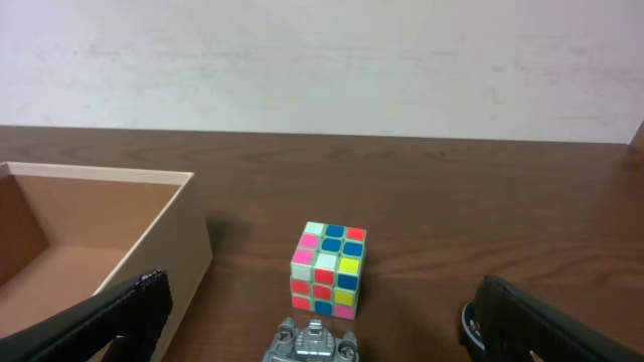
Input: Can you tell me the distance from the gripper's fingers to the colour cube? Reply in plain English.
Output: Estimated at 16.7 centimetres.
